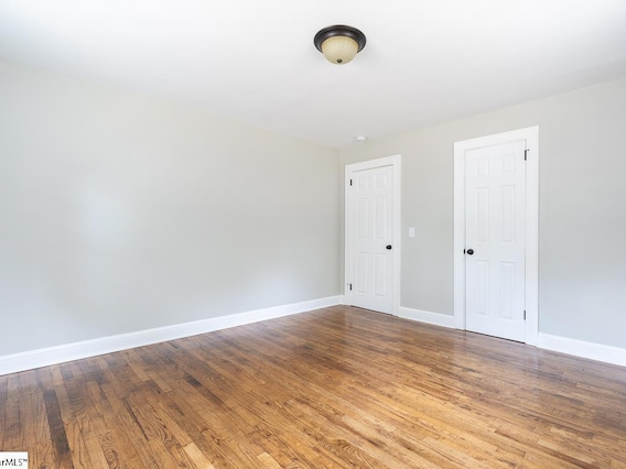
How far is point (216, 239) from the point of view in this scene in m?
4.00

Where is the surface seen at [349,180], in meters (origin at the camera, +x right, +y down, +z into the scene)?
(0.61, -0.88, 5.24)

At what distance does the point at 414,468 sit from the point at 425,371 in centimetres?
121

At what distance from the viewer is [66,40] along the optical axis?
2489mm

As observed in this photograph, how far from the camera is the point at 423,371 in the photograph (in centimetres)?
272

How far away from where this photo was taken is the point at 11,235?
2829 mm

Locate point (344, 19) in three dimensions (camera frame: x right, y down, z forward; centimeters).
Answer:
(21, -140, 211)

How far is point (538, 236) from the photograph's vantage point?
327 cm

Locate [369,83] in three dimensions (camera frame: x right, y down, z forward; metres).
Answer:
(0.53, -1.40, 2.99)

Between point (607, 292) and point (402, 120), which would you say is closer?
point (607, 292)

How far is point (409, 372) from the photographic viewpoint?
8.86 ft

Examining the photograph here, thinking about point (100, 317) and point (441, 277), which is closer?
point (100, 317)

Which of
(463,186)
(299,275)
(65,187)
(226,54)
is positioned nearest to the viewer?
(226,54)

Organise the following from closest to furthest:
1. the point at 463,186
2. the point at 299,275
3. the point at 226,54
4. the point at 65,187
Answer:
the point at 226,54
the point at 65,187
the point at 463,186
the point at 299,275

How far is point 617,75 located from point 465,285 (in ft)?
8.04

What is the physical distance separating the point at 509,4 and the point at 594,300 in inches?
105

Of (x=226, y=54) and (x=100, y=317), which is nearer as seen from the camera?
(x=226, y=54)

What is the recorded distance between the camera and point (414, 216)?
14.4 feet

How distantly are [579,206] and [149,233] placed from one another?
4.31 metres

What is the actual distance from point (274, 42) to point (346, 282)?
3738mm

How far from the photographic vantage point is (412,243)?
14.4 feet

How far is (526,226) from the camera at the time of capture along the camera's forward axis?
11.0 ft

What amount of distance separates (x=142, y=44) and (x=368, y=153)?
324 cm
